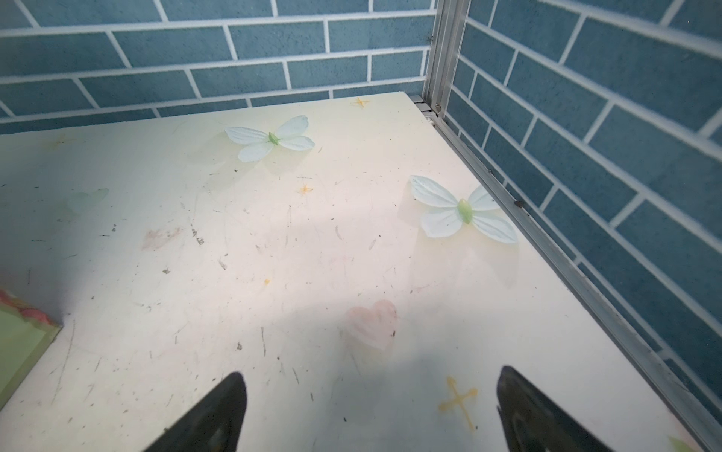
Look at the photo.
range to the point at x=109, y=85: 32 cm.
sensor-to-point at x=323, y=94 distance: 40 cm.
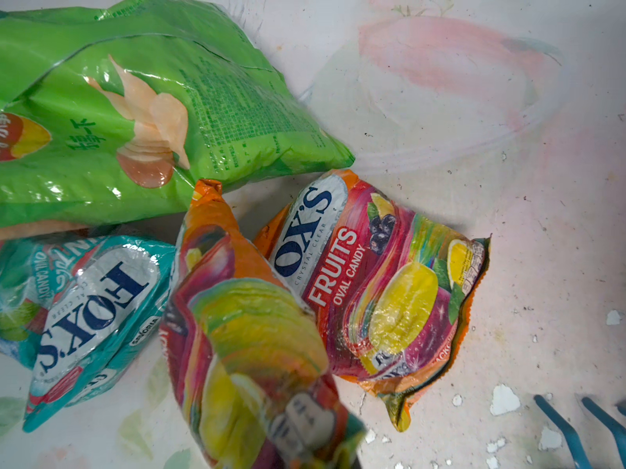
range to the point at x=484, y=372: 17 cm.
sensor-to-point at x=348, y=105 distance: 23 cm.
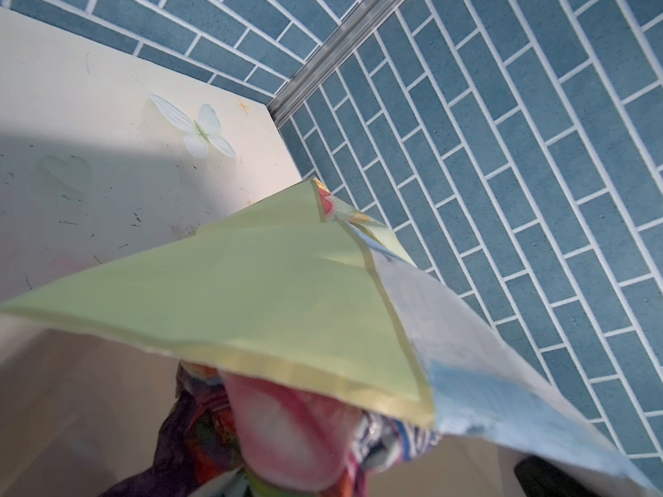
range to the point at x=193, y=38: 38 cm.
sensor-to-point at x=270, y=17 distance: 43 cm.
